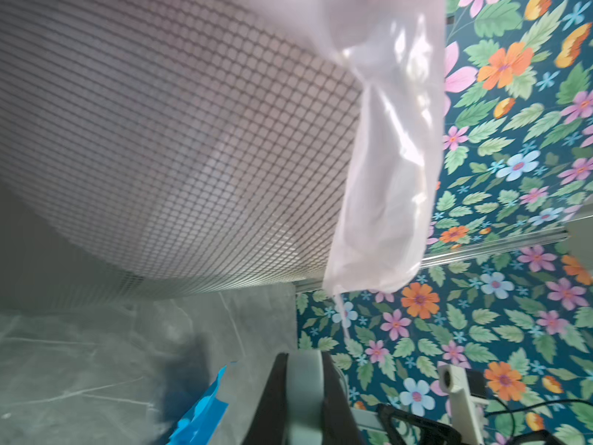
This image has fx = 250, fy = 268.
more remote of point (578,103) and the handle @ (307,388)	point (578,103)
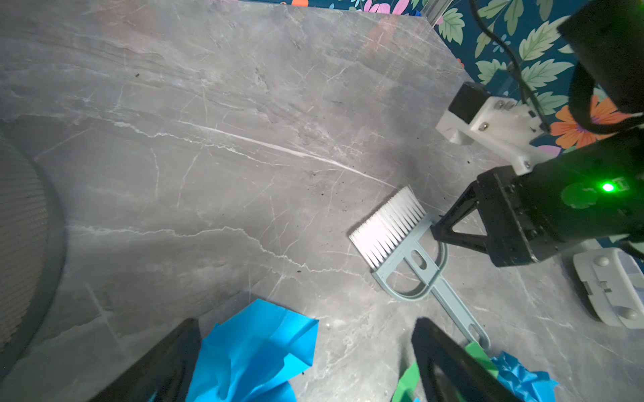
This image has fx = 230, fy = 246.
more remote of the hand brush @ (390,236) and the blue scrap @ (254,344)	hand brush
